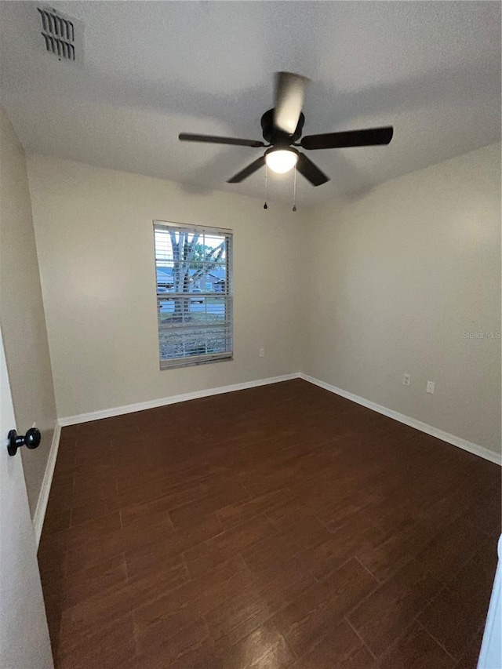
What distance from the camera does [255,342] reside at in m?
3.78

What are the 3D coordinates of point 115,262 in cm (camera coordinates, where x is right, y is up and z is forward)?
(-139, 74, 279)

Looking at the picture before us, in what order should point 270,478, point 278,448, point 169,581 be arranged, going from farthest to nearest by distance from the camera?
point 278,448 > point 270,478 > point 169,581

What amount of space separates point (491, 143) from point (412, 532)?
2.83 m

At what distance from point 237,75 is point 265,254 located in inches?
86.5

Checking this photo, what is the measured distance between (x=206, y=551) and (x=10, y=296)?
1802mm

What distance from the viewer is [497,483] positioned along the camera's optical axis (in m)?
1.98

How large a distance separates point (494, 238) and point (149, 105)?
2.70 m

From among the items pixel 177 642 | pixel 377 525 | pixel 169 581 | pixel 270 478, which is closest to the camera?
pixel 177 642

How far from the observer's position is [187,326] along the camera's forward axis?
131 inches

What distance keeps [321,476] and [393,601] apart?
0.84 meters

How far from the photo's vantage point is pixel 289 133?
5.24 feet

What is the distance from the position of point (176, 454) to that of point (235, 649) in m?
1.38

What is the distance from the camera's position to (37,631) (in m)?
0.81

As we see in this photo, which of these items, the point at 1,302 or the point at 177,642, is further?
the point at 1,302

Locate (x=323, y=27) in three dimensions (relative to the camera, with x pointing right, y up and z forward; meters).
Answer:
(0.33, 1.39, 1.23)

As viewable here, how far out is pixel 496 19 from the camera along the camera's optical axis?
3.85 feet

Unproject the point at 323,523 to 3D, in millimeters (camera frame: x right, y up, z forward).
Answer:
(433, -1128, 1624)

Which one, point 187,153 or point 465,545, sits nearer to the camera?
point 465,545

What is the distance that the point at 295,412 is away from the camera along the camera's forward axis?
3084mm

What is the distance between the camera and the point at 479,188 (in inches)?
87.0

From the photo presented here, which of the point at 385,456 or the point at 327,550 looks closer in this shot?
the point at 327,550

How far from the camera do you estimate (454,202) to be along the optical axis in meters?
2.36
